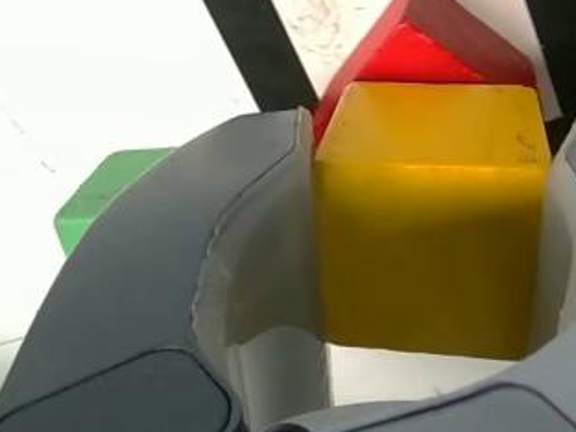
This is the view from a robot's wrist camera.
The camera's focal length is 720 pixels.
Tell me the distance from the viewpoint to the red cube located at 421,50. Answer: Roughly 0.151 metres.
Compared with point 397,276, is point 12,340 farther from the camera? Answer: Yes
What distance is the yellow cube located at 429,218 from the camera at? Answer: Approximately 0.115 metres.
